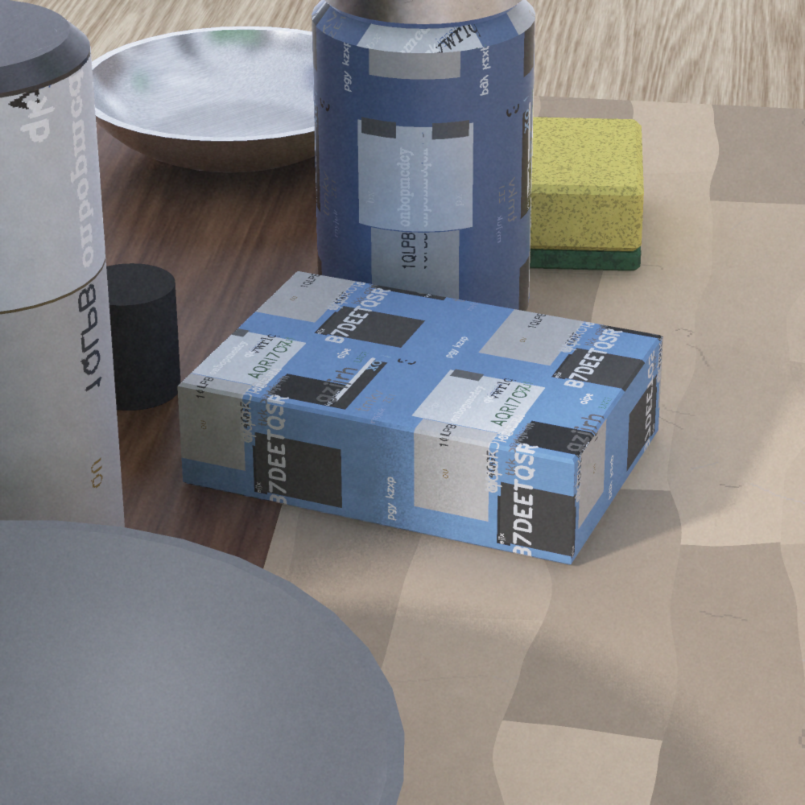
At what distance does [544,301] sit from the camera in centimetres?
69.4

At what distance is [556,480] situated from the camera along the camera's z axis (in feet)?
1.83

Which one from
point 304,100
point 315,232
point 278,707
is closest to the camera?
point 278,707

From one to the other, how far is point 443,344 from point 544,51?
2.69 m

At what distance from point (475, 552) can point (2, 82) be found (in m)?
0.17

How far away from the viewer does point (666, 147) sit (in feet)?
2.61

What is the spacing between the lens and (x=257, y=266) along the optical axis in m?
0.71

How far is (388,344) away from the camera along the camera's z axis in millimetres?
606

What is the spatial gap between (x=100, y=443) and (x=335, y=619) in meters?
0.10

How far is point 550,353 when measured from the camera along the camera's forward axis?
60.1cm

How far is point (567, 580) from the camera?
1.846 feet

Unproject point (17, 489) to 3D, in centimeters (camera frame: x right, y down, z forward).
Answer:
(-8.5, 1.9, 52.6)

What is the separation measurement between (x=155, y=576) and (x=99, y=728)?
0.03m

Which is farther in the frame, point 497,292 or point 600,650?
point 497,292

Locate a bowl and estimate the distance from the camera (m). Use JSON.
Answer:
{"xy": [212, 97], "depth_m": 0.822}

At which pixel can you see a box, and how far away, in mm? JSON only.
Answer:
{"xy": [424, 414], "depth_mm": 573}

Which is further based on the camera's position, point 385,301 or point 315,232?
point 315,232

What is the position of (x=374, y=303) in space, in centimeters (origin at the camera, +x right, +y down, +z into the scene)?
(-0.7, -2.6, 62.6)

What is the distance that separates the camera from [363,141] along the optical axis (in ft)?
2.07
